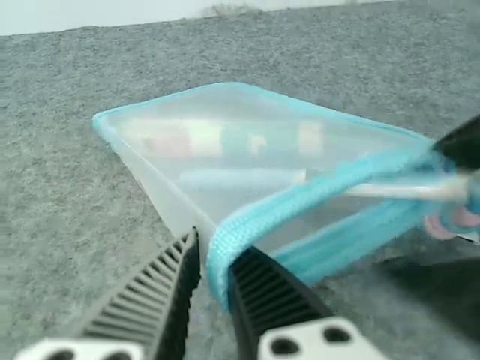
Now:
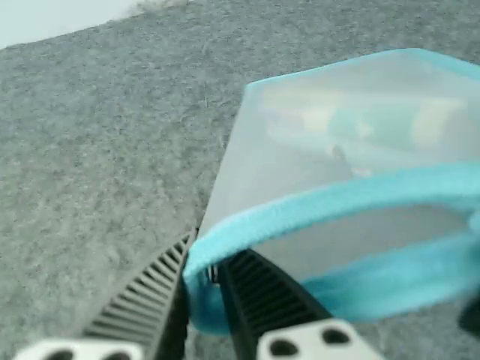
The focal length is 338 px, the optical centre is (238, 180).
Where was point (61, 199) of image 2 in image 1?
[117, 180]
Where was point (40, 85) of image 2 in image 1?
[110, 68]
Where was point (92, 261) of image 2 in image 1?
[140, 246]
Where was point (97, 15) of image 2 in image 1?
[172, 11]
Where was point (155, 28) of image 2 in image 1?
[227, 32]
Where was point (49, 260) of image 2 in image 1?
[98, 237]
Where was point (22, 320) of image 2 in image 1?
[64, 291]
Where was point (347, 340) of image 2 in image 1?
on the gripper
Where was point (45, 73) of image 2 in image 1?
[116, 57]
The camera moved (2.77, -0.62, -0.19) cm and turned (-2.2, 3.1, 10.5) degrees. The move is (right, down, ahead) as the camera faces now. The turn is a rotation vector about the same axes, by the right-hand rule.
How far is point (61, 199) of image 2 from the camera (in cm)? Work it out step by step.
In image 1: (117, 180)
Lens distortion: small
With the camera's turn undone = (117, 180) rotated by (2.2, -3.1, -10.5) degrees = (97, 191)
Parallax in x = 97 - 61 = 36 px
Pixels from centre = 97 - 238 = -141 px
Depth = (focal length * move right - pixels from centre * move ahead) / parallax = (338 * 2.77 - (-141) * (-0.19)) / 36 = (936.26 - 26.79) / 36 = 909.47 / 36 = 25.3 cm
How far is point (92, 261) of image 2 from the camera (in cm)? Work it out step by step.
In image 1: (140, 246)
Lens distortion: small
With the camera's turn undone = (140, 246) rotated by (2.2, -3.1, -10.5) degrees = (134, 252)
Parallax in x = 134 - 92 = 42 px
Pixels from centre = 134 - 238 = -104 px
Depth = (focal length * move right - pixels from centre * move ahead) / parallax = (338 * 2.77 - (-104) * (-0.19)) / 42 = (936.26 - 19.76) / 42 = 916.5 / 42 = 21.8 cm
